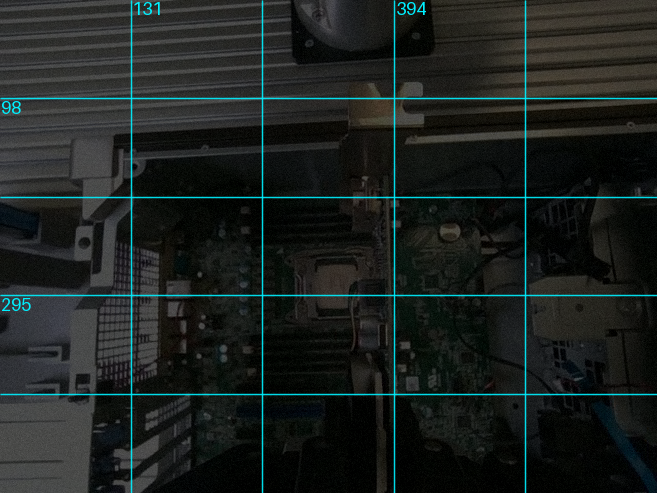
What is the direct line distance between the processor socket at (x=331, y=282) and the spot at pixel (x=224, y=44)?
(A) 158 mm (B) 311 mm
B
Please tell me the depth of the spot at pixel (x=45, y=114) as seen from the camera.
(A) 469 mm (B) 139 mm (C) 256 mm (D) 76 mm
A
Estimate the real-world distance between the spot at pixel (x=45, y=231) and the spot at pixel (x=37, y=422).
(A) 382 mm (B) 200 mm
B
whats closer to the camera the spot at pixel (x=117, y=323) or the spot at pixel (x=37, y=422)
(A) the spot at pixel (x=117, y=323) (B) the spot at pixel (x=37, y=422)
A
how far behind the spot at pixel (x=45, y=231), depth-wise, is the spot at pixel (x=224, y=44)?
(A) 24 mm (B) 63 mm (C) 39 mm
B
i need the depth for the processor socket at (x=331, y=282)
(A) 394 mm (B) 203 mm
A
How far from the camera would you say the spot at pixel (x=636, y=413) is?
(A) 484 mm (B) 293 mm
B
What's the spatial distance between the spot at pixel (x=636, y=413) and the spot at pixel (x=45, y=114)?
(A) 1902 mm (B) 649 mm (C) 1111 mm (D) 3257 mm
B
